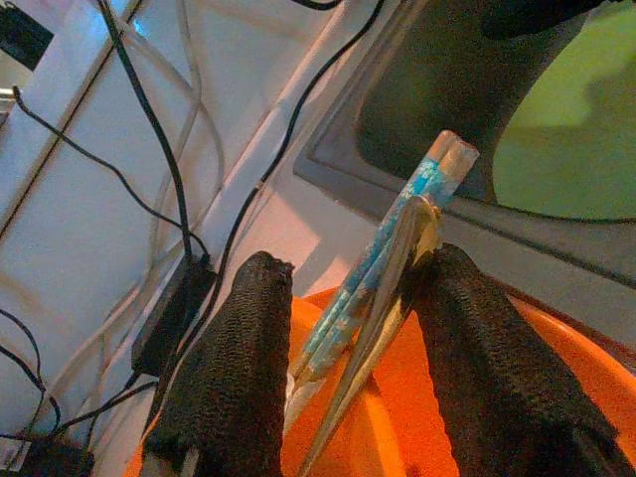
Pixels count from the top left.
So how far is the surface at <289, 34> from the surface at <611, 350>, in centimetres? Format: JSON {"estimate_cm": 41.7}
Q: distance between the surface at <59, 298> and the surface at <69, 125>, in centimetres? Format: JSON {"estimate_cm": 18.1}
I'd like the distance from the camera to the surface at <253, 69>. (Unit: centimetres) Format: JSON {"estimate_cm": 42.2}
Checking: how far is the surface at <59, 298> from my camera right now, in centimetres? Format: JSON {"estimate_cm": 42.0}
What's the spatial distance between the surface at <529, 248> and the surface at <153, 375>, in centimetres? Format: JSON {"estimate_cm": 39.8}
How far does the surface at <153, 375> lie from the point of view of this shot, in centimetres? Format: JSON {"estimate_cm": 42.4}
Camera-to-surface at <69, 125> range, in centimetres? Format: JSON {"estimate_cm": 36.8}
